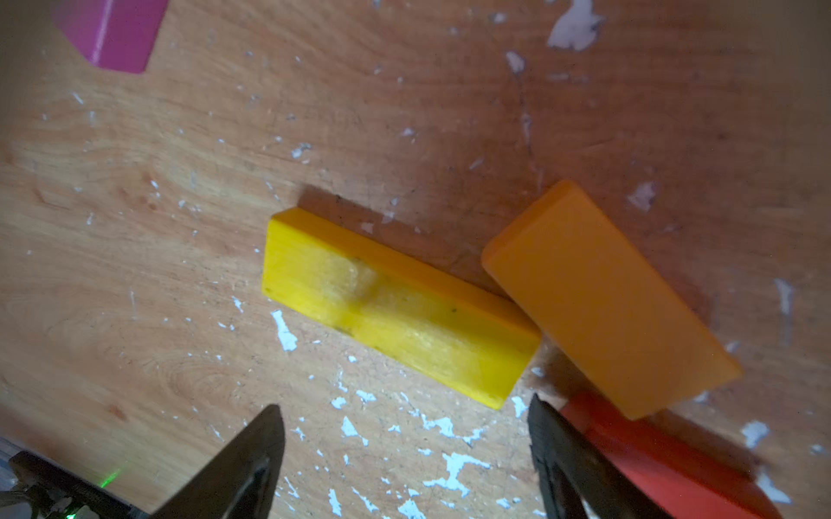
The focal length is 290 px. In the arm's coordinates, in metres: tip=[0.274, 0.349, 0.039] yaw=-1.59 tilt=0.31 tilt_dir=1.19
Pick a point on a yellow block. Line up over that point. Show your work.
Yellow block: pixel (448, 328)
Spot straight below the gripper: (426, 369)
Gap right in the image ≈ 0.009 m
Gap up in the image ≈ 0.029 m
Image right, in the arm's axes = (cos(yaw), sin(yaw)) = (cos(-1.59), sin(-1.59)) = (-0.019, -1.000)
Image up, in the arm's axes = (-sin(yaw), cos(yaw)) = (1.000, -0.019)
Move = gap right × image right + gap up × image up = 0.009 × (-0.019, -1.000) + 0.029 × (1.000, -0.019) = (0.029, -0.010) m
Target = tip + move = (0.274, 0.349) + (0.029, -0.010) = (0.303, 0.339) m
Distance to move = √(0.029² + (-0.010)²) = 0.031 m
Lined up already (within 0.02 m)? 0.031 ≥ 0.02, so no
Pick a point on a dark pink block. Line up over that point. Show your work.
Dark pink block: pixel (111, 29)
Spot straight below the gripper: (426, 369)
Gap right in the image ≈ -0.099 m
Gap up in the image ≈ 0.110 m
Image right, in the arm's axes = (cos(yaw), sin(yaw)) = (cos(-1.59), sin(-1.59)) = (-0.019, -1.000)
Image up, in the arm's axes = (-sin(yaw), cos(yaw)) = (1.000, -0.019)
Move = gap right × image right + gap up × image up = -0.099 × (-0.019, -1.000) + 0.110 × (1.000, -0.019) = (0.112, 0.097) m
Target = tip + move = (0.274, 0.349) + (0.112, 0.097) = (0.386, 0.446) m
Distance to move = √(0.112² + 0.097²) = 0.148 m
Lined up already (within 0.02 m)? 0.148 ≥ 0.02, so no
